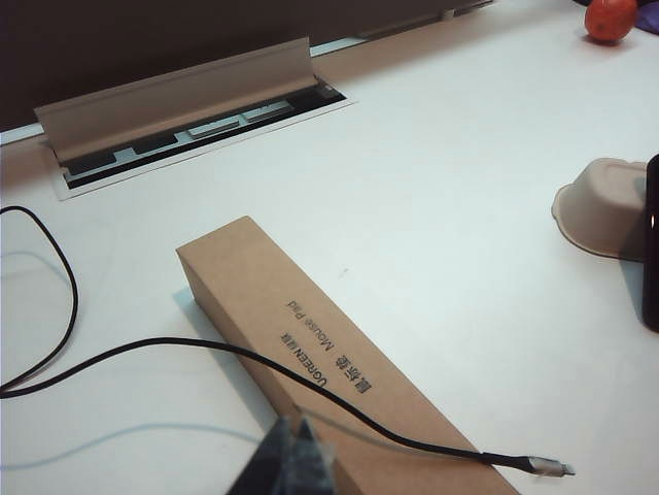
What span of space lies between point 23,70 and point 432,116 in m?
0.509

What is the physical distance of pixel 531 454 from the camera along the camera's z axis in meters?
0.321

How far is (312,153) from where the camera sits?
58.2cm

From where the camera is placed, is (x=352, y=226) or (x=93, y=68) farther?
(x=93, y=68)

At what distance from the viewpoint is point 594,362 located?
0.370 metres

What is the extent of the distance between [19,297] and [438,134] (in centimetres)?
49.5

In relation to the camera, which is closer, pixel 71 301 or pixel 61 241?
pixel 71 301

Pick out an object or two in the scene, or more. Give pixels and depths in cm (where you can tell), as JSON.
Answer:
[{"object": "long cardboard box", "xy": [340, 376], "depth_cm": 29.1}, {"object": "black charging cable", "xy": [310, 385]}]

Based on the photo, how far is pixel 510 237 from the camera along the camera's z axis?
0.472 meters

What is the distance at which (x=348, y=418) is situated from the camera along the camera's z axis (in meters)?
0.273

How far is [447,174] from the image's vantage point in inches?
21.56

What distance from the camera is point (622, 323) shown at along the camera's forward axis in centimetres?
39.6

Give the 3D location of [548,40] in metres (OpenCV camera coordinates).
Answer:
(0.363, -0.360, 0.813)

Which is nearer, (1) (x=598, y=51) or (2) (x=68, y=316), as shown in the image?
(2) (x=68, y=316)

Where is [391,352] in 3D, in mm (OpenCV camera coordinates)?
(43, 84, 380)

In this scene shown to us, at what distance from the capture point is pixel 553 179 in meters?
0.537

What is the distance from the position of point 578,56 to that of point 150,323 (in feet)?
2.514

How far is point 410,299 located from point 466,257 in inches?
3.12
